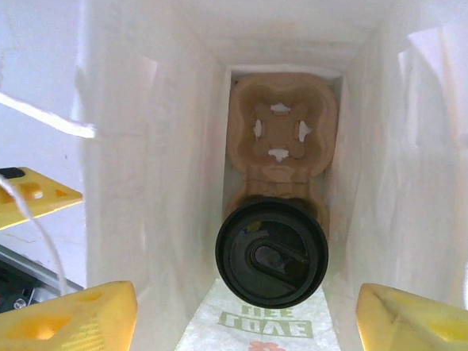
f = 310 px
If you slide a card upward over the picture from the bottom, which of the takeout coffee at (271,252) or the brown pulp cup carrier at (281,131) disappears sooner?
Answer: the takeout coffee
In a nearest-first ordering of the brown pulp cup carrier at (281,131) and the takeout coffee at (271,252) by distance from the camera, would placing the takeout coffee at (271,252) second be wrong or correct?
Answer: wrong
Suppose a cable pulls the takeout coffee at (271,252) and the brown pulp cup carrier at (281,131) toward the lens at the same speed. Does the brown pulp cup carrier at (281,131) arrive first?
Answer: no
